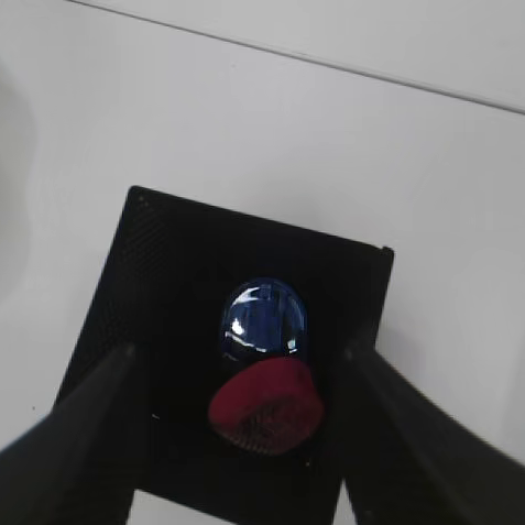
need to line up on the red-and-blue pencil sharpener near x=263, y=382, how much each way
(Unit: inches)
Right by 0.2 inches, down by 0.1 inches.
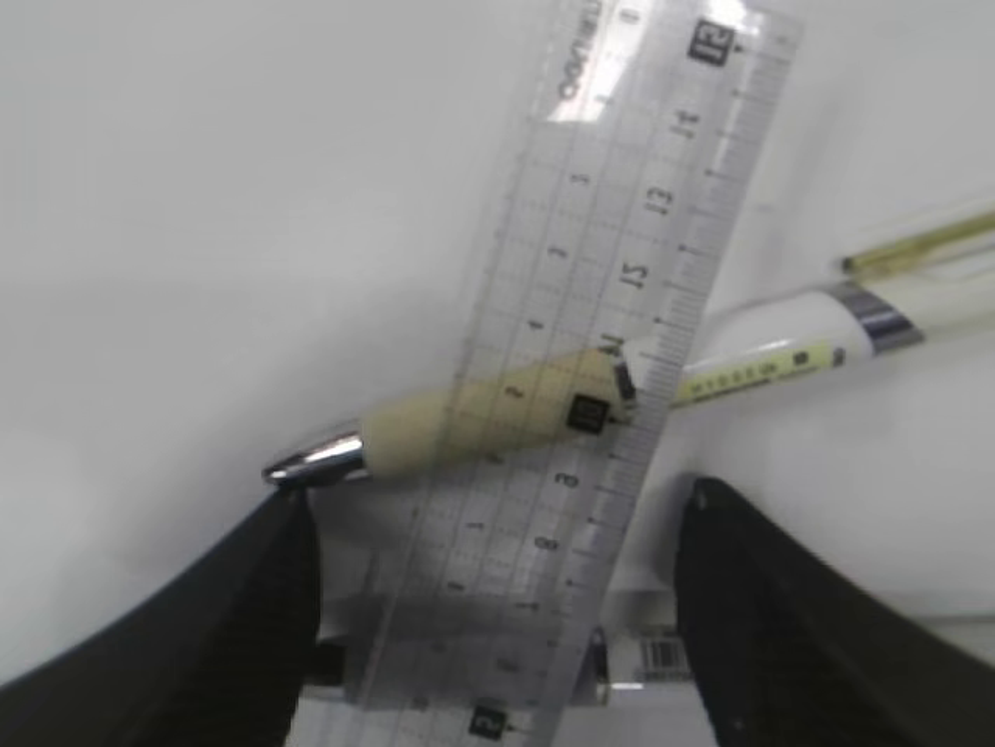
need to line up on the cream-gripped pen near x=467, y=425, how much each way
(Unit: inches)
Left by 0.1 inches, up by 0.8 inches.
